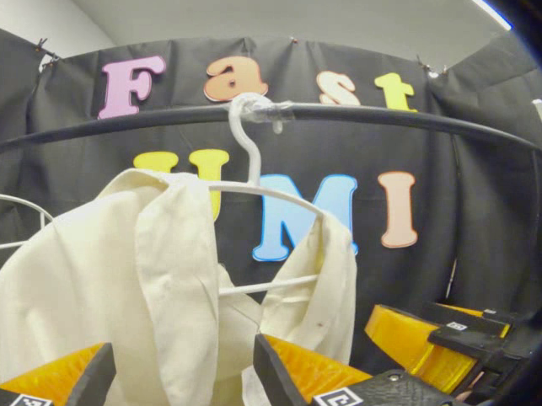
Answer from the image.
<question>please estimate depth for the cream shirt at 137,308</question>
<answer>About 0.144 m.</answer>
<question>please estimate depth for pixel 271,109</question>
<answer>About 0.254 m.</answer>
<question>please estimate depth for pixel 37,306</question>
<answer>About 0.107 m.</answer>
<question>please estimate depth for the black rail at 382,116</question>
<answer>About 0.273 m.</answer>
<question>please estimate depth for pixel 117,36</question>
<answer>About 1.976 m.</answer>
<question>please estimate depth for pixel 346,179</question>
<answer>About 0.961 m.</answer>
